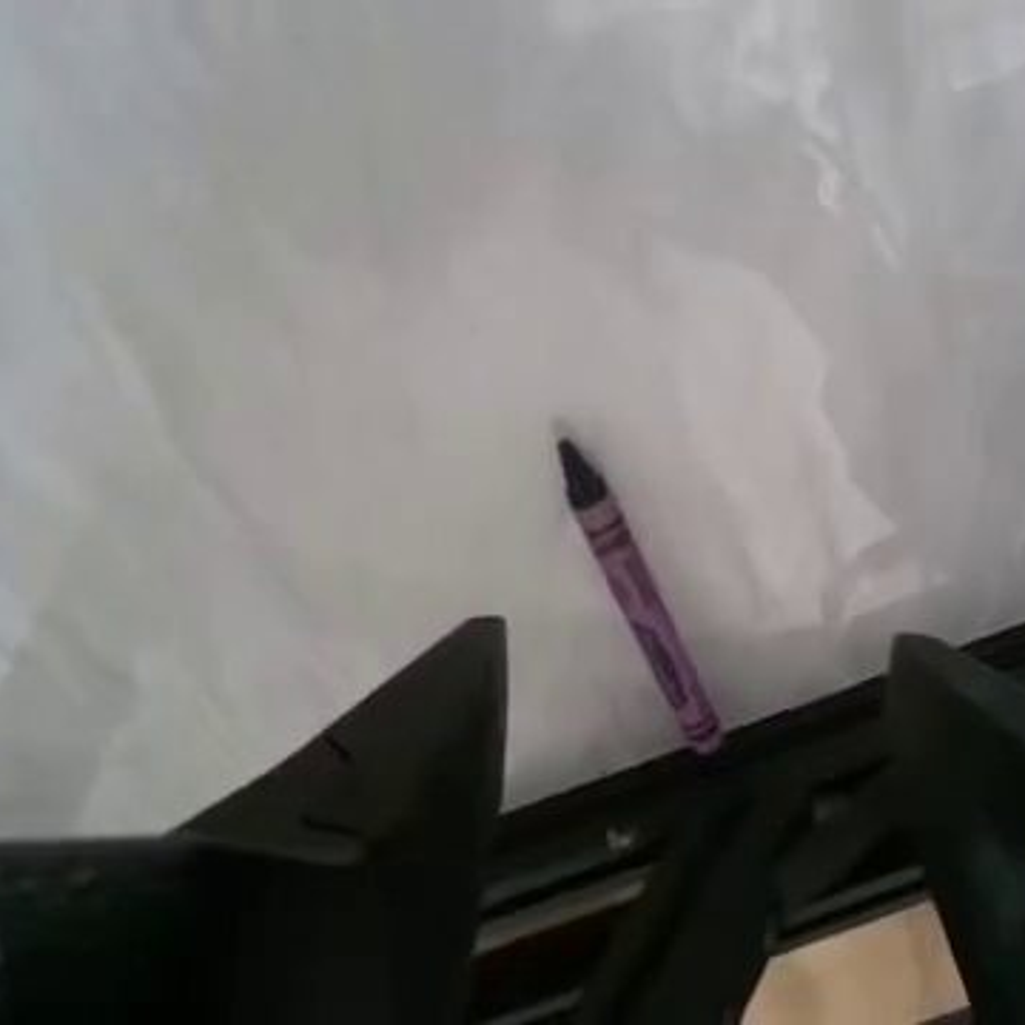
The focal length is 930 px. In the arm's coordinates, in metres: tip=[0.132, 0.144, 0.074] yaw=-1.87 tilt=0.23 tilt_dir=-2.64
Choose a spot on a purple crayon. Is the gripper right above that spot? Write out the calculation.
Purple crayon: pixel (590, 496)
Spot straight below the gripper: (613, 448)
Error right in the picture ≈ -0.004 m
Error up in the picture ≈ -0.008 m
Picture right, in the arm's axes = (cos(yaw), sin(yaw)) = (cos(-1.87), sin(-1.87)) = (-0.295, -0.956)
Picture up, in the arm's axes = (-sin(yaw), cos(yaw)) = (0.956, -0.295)
Move = error right · picture right + error up · picture up = -0.004 · (-0.295, -0.956) + (-0.008) · (0.956, -0.295) = (-0.006, 0.006) m
Goal = tip + move = (0.132, 0.144) + (-0.006, 0.006) = (0.126, 0.150) m
Distance to move = √((-0.006)² + 0.006²) = 0.008 m
Lined up (within 0.02 m)? 0.008 < 0.02, so yes
